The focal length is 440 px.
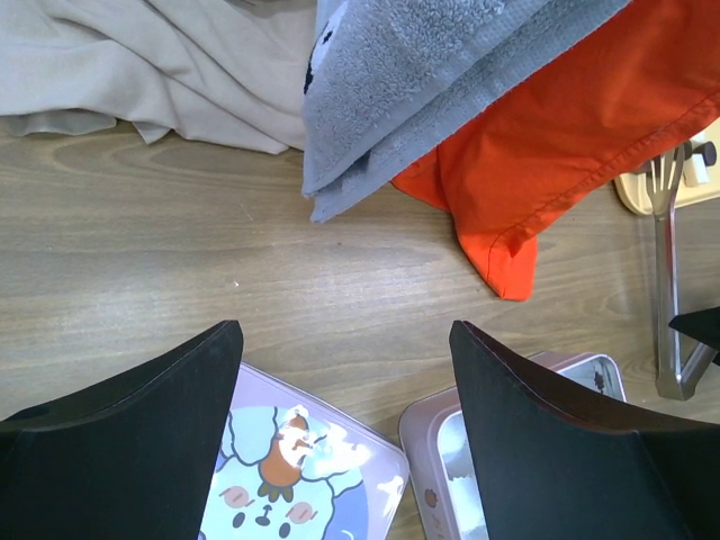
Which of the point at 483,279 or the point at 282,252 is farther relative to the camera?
the point at 483,279

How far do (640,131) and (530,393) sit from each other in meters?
0.231

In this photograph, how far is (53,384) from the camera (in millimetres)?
263

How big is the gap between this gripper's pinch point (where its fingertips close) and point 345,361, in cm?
19.3

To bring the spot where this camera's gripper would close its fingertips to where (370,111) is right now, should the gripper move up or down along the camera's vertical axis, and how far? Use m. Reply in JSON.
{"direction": "up", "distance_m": 0.080}

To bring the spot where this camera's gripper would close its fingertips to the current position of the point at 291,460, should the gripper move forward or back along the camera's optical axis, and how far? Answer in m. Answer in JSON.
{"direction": "forward", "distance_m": 0.150}

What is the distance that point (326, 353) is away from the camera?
33.1 cm

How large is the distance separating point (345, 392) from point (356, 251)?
0.358 feet

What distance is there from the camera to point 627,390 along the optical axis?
0.445 meters

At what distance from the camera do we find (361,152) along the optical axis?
0.634ft

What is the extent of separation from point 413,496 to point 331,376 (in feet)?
0.379

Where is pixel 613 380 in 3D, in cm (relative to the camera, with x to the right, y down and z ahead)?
(21.0, 8.8, 36.6)

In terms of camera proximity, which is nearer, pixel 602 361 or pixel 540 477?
pixel 540 477

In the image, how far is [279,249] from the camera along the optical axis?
32.9 cm

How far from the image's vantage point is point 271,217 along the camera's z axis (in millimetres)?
330

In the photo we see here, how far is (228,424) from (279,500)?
2.43 inches

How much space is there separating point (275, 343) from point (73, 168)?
0.577 ft

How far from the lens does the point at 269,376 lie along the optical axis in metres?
0.309

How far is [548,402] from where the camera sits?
0.079 meters

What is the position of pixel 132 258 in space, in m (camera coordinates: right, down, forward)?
(-0.153, -0.011, 0.290)

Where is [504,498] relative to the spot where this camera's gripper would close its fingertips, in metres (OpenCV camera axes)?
(0.037, 0.030, -0.054)

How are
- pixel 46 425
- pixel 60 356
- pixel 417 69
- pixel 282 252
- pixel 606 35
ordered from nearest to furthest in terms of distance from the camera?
pixel 46 425, pixel 417 69, pixel 606 35, pixel 60 356, pixel 282 252

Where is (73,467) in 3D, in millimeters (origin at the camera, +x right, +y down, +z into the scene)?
(-42, 28, 64)

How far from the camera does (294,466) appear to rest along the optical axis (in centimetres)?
29.9

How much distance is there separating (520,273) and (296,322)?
21.0 centimetres

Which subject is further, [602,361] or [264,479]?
[602,361]

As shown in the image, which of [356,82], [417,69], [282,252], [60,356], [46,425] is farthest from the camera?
[282,252]
